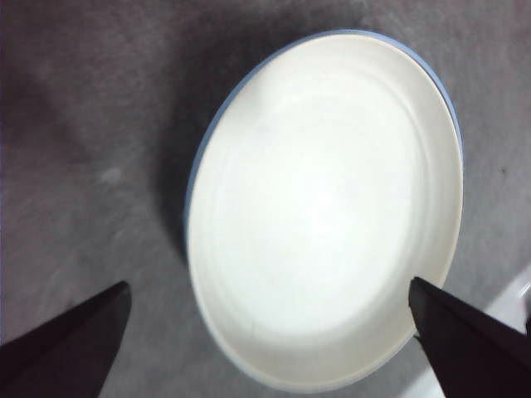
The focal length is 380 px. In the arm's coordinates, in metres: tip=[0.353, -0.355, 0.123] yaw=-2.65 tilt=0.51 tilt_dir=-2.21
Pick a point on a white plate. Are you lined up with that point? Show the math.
White plate: pixel (332, 215)
Where the gripper would land: (201, 235)
Gap right in the image ≈ 0.091 m
Gap up in the image ≈ 0.000 m
Image right, in the arm's axes = (cos(yaw), sin(yaw)) = (cos(-2.65), sin(-2.65)) = (-0.882, -0.472)
Image up, in the arm's axes = (-sin(yaw), cos(yaw)) = (0.472, -0.882)
Move = gap right · image right + gap up · image up = 0.091 · (-0.882, -0.472) + 0.000 · (0.472, -0.882) = (-0.080, -0.043) m
Goal = tip + move = (0.353, -0.355) + (-0.080, -0.043) = (0.273, -0.398) m
Length of the move = √((-0.080)² + (-0.043)²) = 0.091 m
Lined up (within 0.02 m)? 0.091 ≥ 0.02, so no
